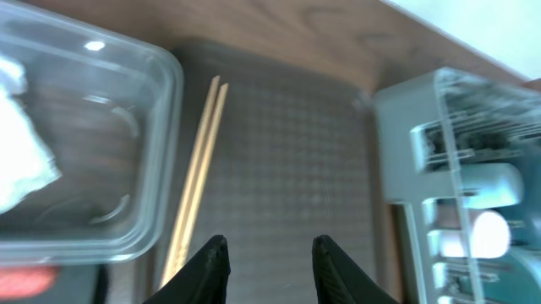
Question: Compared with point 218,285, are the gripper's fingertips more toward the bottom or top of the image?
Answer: The gripper's fingertips are nearer the top of the image than point 218,285.

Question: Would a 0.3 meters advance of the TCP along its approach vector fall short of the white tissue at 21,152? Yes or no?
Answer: No.

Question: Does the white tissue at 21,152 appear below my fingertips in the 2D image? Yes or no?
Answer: No.

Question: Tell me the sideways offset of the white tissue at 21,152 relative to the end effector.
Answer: Centering the tool tip on the white tissue at 21,152 calls for a sideways translation of 0.179 meters left.

